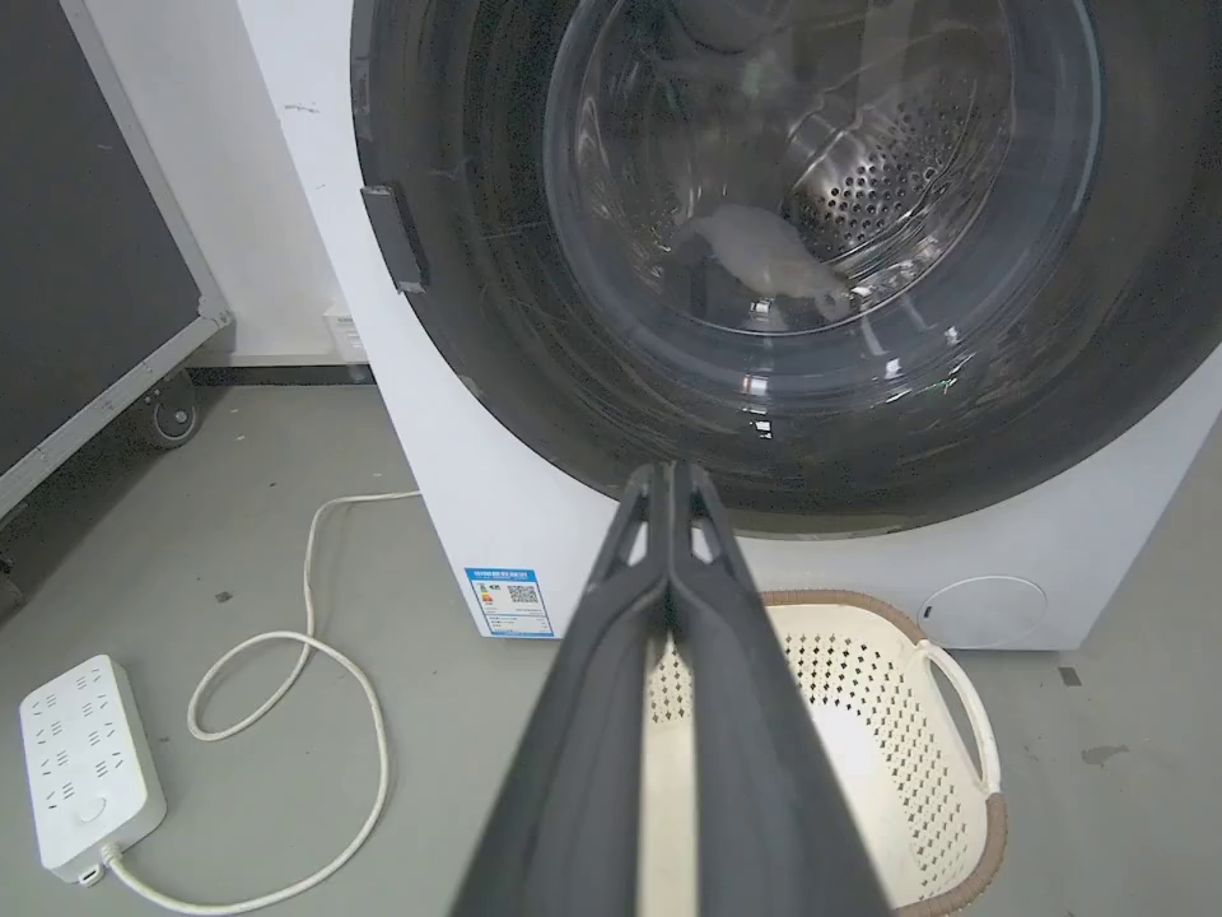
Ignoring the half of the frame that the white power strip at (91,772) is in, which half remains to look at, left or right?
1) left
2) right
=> 2)
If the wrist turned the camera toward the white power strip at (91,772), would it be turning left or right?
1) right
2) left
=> 2)
